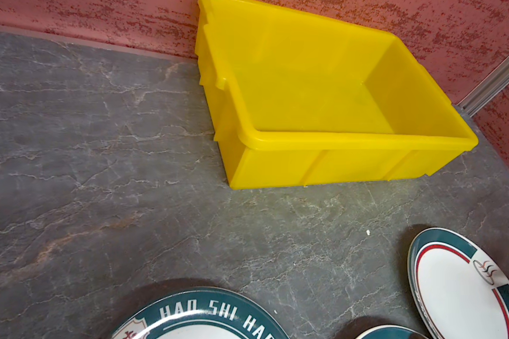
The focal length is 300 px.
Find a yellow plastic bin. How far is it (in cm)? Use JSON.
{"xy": [330, 108], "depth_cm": 49.7}
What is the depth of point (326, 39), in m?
0.48
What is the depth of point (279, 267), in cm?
31.6
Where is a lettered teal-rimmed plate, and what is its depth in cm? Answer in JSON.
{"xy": [476, 319], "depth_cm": 37.0}
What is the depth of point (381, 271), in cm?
36.2
